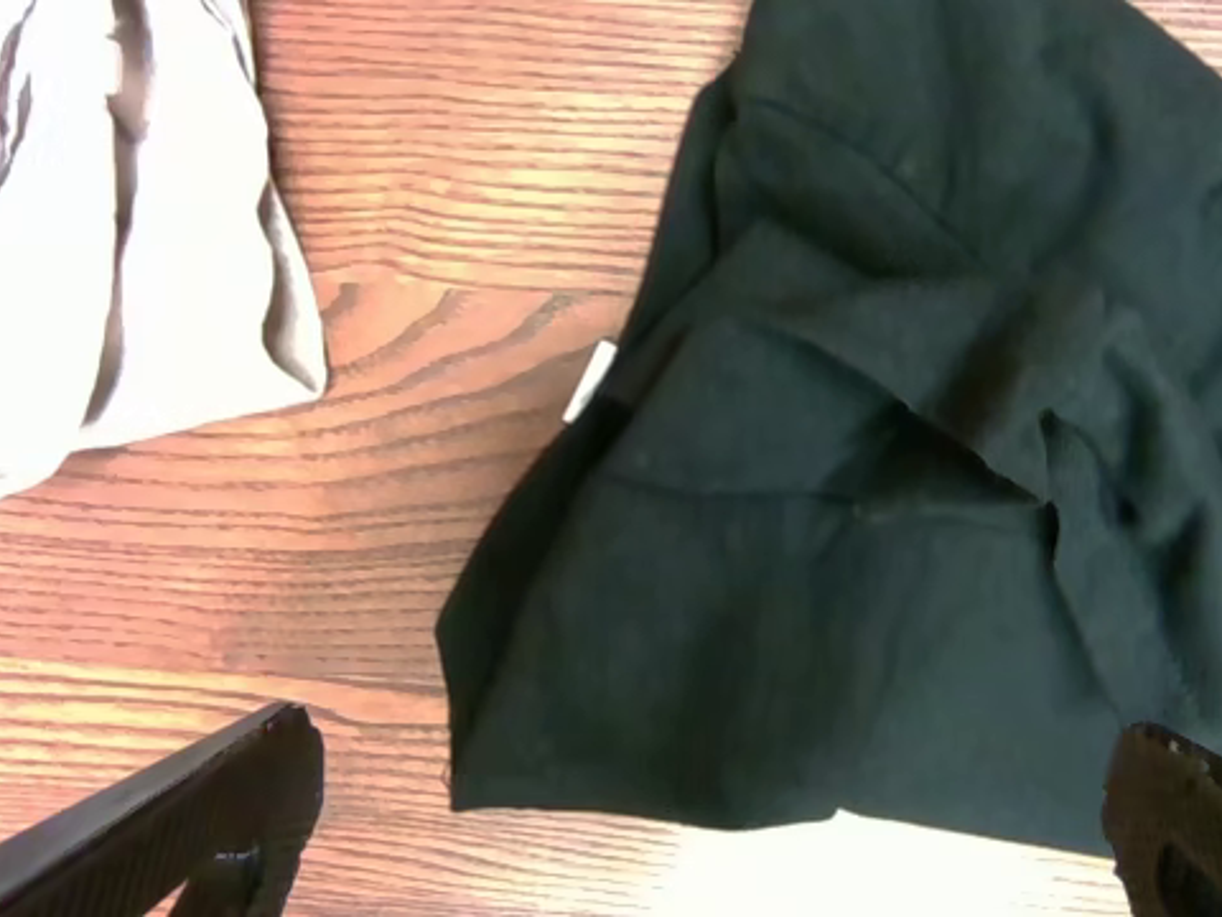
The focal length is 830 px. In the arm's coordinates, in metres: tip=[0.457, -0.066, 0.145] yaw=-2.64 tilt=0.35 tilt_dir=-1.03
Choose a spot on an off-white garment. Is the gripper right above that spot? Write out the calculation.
Off-white garment: at (113, 317)
Going straight down, the gripper lands at: (722, 524)
Error right in the image: about -0.160 m
Error up in the image: about 0.057 m
Image right, in the arm's axes = (cos(yaw), sin(yaw)) = (cos(-2.64), sin(-2.64)) = (-0.877, -0.481)
Image up, in the arm's axes = (-sin(yaw), cos(yaw)) = (0.481, -0.877)
Move = error right * image right + error up * image up = -0.160 * (-0.877, -0.481) + 0.057 * (0.481, -0.877) = (0.168, 0.027) m
Target = tip + move = (0.457, -0.066) + (0.168, 0.027) = (0.625, -0.039) m
Distance to move = sqrt(0.168^2 + 0.027^2) = 0.170 m
Lined up (within 0.02 m)? 0.170 >= 0.02, so no
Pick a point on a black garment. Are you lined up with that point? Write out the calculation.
Black garment: at (1039, 462)
Going straight down, the gripper lands at: (722, 524)
Error right in the image: about 0.086 m
Error up in the image: about 0.021 m
Image right, in the arm's axes = (cos(yaw), sin(yaw)) = (cos(-2.64), sin(-2.64)) = (-0.877, -0.481)
Image up, in the arm's axes = (-sin(yaw), cos(yaw)) = (0.481, -0.877)
Move = error right * image right + error up * image up = 0.086 * (-0.877, -0.481) + 0.021 * (0.481, -0.877) = (-0.065, -0.060) m
Target = tip + move = (0.457, -0.066) + (-0.065, -0.060) = (0.392, -0.126) m
Distance to move = sqrt((-0.065)^2 + (-0.060)^2) = 0.088 m
Lined up (within 0.02 m)? 0.088 >= 0.02, so no
